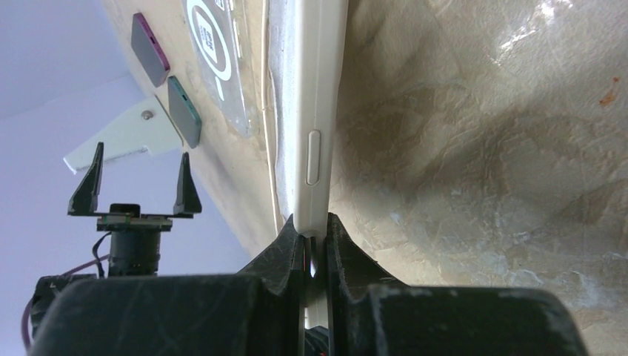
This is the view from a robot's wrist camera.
Please identify which of the spot at (296, 198) and the spot at (136, 69) is nearest the camera.
The spot at (296, 198).
Depth to the spot at (84, 118), please.
Around 80.2 centimetres.
What depth does the camera see the spot at (53, 187) at?
Around 74.9 centimetres.
